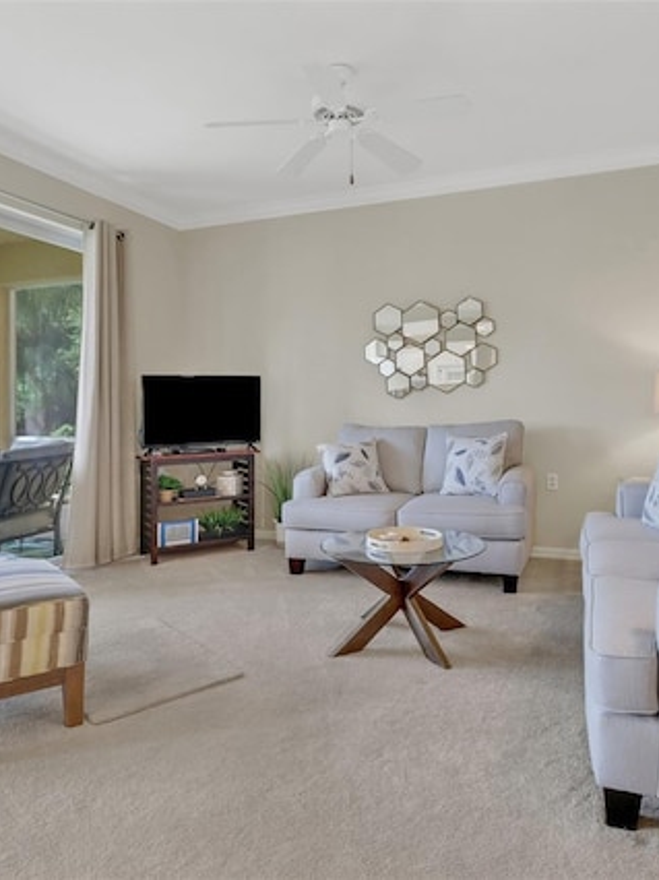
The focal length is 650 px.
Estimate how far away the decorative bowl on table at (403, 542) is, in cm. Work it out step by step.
Endpoints: (364, 544), (443, 544)
Physical size ≈ 32.9 cm
Size in pixels = 443 − 364 = 79 px
Distance = focal length × physical size / size in pixels = 650 × 32.9 / 79 = 270.7 cm
